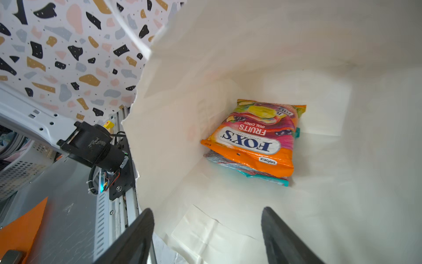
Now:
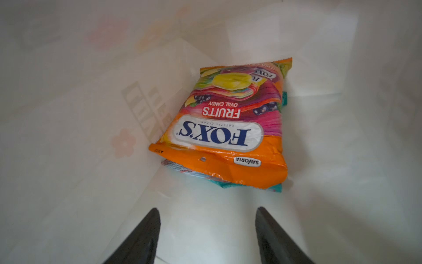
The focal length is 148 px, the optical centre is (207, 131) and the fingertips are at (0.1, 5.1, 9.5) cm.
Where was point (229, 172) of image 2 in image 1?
[255, 165]
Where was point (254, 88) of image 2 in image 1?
[277, 119]
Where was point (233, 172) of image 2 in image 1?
[258, 165]
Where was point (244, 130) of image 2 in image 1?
[268, 142]
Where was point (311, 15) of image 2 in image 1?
[321, 82]
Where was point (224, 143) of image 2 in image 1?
[253, 148]
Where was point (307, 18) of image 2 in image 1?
[319, 83]
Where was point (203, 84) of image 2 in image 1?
[241, 109]
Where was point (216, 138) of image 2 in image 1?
[247, 144]
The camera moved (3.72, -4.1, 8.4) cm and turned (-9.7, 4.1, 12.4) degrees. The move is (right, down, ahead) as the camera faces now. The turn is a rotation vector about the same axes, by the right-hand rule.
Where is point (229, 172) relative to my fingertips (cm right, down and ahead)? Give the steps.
Same point in image 1: (255, 165)
Lens distortion: small
With the camera's turn undone = (255, 165) rotated by (9.7, -4.1, -12.4) degrees = (246, 130)
Disparity in y = 130 - 172 = -42 px
Pixels from centre = 130 - 131 = -1 px
Depth = (focal length · move down - pixels from centre · move ahead) / disparity = (148 · (-4.1) - (-1) · 8.4) / (-42) = (-606.8 - (-8.4)) / (-42) = -598.4 / (-42) = 14.2 cm
Right of the camera ≈ 2.1 cm
Down from the camera ≈ 3.7 cm
From the fingertips = (right, down, depth) - fingertips = (2.1, 3.7, 14.2) - (0.1, 5.1, 9.5) = (2.0, -1.4, 4.7) cm
Would closing now pinch that exact spot? no
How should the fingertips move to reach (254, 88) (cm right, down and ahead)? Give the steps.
Same point in image 1: (277, 119)
Lens distortion: small
With the camera's turn undone = (277, 119) rotated by (9.7, -4.1, -12.4) degrees = (260, 80)
Disparity in y = 80 - 88 = -8 px, too small to triangulate
Depth by eye ≈ 18.2 cm
Right of the camera ≈ 5.8 cm
Down from the camera ≈ -4.9 cm
From the fingertips = (right, down, depth) - fingertips = (5.8, -4.9, 18.2) - (0.1, 5.1, 9.5) = (5.7, -10.0, 8.7) cm
Would closing now pinch that exact spot? no
